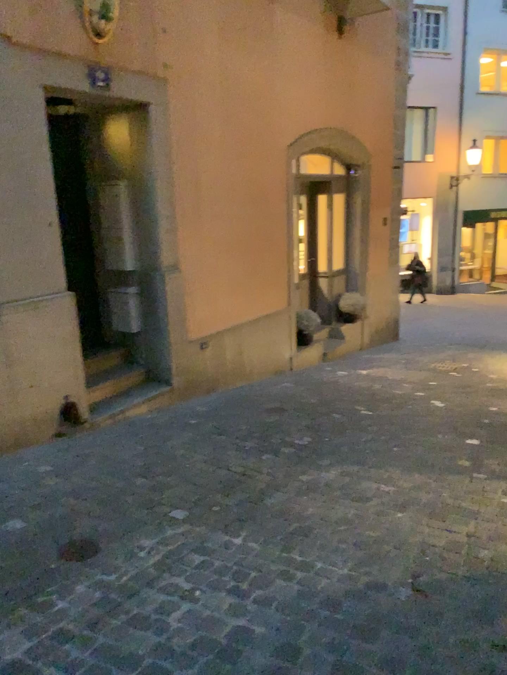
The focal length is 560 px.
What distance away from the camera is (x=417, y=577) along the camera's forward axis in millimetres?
2396

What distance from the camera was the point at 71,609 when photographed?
2.17 metres

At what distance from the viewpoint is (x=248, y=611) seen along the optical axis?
2154 millimetres

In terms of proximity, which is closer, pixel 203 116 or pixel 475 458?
pixel 475 458

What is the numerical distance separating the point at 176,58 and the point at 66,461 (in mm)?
3351

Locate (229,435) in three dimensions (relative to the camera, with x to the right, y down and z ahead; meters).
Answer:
(-0.17, 0.80, 4.27)

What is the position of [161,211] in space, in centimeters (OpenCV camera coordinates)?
(-80, -105, 492)

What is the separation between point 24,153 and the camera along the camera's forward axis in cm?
361

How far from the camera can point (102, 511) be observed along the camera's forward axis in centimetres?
296

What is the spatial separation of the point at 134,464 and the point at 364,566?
1705 millimetres

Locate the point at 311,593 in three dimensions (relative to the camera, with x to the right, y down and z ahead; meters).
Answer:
(0.24, 1.08, 2.28)

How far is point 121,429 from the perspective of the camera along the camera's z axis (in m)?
4.24

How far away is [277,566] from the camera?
2.48 m

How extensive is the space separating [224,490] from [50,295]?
183 cm

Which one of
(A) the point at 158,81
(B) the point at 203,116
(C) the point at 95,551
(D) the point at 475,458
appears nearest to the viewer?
(C) the point at 95,551

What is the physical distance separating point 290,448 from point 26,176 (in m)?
2.59

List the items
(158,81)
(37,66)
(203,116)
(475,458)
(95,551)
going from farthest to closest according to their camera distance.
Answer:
(203,116), (158,81), (475,458), (37,66), (95,551)

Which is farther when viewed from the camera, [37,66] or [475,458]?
[475,458]

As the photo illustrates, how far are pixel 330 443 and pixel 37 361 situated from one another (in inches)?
86.2

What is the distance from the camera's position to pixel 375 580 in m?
2.38

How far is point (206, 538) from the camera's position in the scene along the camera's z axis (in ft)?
8.97

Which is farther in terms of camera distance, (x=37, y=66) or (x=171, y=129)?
(x=171, y=129)

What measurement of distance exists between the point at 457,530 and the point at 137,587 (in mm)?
1603
